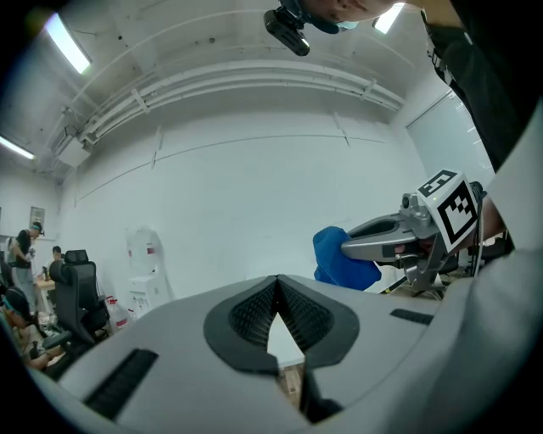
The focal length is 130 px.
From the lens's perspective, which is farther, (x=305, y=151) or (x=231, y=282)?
(x=305, y=151)

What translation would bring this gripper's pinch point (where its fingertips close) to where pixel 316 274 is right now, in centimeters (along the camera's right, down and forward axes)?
(7.4, 5.6, 11.0)

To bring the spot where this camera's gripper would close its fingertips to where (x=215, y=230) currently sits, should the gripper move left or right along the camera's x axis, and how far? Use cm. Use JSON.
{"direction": "left", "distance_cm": 56.5}

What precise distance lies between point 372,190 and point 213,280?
2064 millimetres

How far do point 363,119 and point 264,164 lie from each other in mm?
1892

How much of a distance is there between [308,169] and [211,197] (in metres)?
1.048

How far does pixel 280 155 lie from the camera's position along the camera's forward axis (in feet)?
4.280

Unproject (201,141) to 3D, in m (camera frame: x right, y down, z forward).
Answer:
(-0.840, -0.871, 1.265)

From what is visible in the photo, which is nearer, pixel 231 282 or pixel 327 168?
pixel 231 282

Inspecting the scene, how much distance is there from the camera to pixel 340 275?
0.599 feet

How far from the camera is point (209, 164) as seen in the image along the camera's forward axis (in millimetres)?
1236

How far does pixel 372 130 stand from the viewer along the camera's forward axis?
1508 millimetres

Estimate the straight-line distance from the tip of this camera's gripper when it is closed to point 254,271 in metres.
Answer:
1.149

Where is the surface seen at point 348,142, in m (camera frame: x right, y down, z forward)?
(0.994, -0.971, 1.416)

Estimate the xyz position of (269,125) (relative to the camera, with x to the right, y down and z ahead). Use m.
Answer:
(-0.045, -1.085, 1.350)

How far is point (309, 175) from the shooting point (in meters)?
1.302

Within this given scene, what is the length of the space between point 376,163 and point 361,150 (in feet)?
0.908

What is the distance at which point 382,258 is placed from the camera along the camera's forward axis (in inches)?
5.32

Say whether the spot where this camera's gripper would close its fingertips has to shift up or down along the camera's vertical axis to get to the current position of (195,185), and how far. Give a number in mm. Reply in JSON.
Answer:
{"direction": "up", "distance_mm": 375}

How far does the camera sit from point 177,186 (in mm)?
1182

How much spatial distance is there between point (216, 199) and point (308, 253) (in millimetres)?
1044

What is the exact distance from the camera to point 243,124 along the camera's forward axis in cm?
133.1

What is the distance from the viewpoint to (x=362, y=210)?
4.290ft

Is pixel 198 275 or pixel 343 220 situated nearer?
pixel 198 275

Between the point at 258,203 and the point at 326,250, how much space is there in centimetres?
106.8
